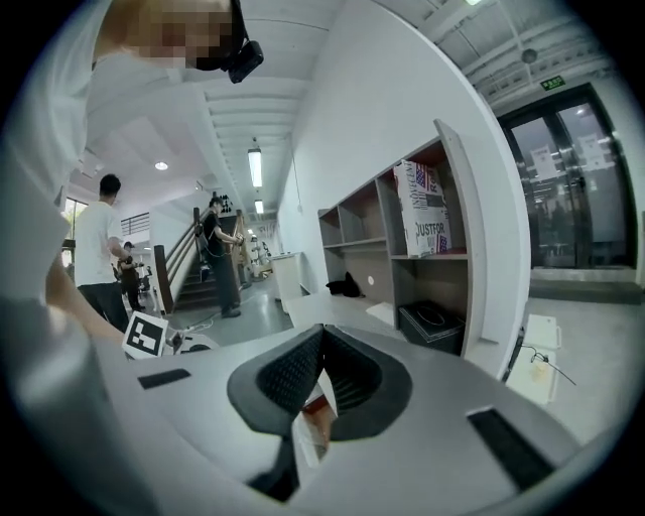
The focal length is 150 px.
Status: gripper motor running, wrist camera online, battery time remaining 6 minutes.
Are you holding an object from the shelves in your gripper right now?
No, my gripper isn't holding anything from the shelves.
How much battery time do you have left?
6 minutes
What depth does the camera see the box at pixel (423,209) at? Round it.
Roughly 35 cm
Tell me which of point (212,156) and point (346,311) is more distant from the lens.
Point (212,156)
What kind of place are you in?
I'm in a large indoor room with white walls and a high white ceiling.
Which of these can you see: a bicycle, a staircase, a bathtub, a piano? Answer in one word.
Staircase
